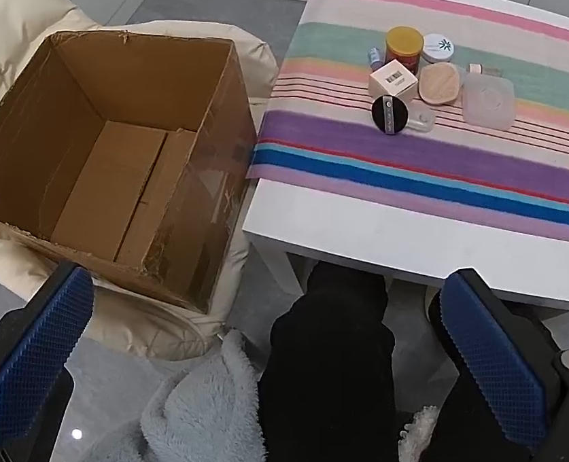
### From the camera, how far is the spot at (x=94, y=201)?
23.9 inches from the camera.

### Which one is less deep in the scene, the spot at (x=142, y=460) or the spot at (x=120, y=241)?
That would be the spot at (x=142, y=460).

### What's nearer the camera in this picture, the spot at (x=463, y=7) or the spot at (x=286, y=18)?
That would be the spot at (x=463, y=7).

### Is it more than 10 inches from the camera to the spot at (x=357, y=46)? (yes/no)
yes

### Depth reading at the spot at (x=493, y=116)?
About 20.9 inches from the camera.

